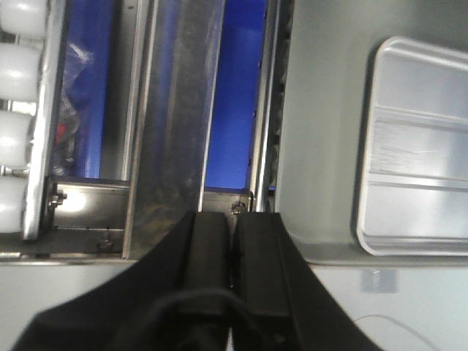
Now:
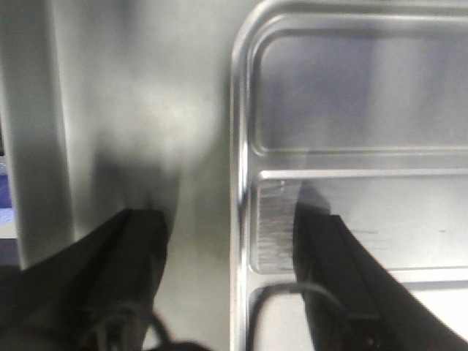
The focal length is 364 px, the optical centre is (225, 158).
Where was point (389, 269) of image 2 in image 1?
[437, 178]
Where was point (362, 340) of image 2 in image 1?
on the gripper
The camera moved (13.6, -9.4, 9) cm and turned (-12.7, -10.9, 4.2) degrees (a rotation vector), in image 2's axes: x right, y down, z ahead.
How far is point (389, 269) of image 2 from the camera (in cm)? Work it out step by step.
In image 1: (437, 178)
Lens distortion: small
Corrected for the turn = (437, 178) rotated by (12.7, 10.9, -4.2) degrees = (546, 72)
Shift in y = 72 - 269 = -197 px
Pixels from centre = 72 - 158 = -86 px
Depth = (focal length * move down - pixels from centre * move ahead) / shift = (364 * (-9.4) - (-86) * 9) / (-197) = (-3421.6 - (-774)) / (-197) = -2647.6 / (-197) = 13.4 cm
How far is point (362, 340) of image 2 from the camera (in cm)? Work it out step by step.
In image 1: it moves with the camera, so can't triangulate
Depth by eye ≈ 7.0 cm
